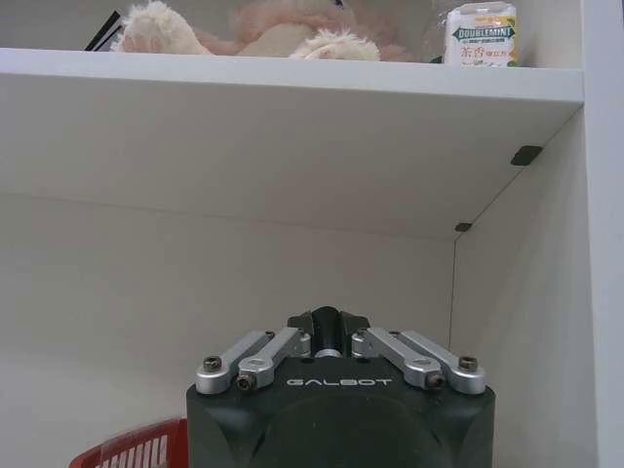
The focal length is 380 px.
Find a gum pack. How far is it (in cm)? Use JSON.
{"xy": [485, 34], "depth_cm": 22.6}
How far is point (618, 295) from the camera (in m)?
0.14
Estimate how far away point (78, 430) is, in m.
0.38
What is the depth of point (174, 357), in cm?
38.3
